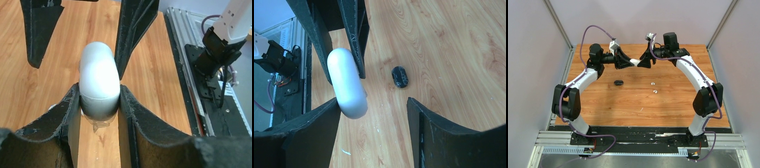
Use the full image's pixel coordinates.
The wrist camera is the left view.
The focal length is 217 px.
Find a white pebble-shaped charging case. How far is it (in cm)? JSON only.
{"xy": [99, 73], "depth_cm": 12.5}
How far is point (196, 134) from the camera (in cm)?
48.8
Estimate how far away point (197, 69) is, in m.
0.608
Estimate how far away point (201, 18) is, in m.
0.833
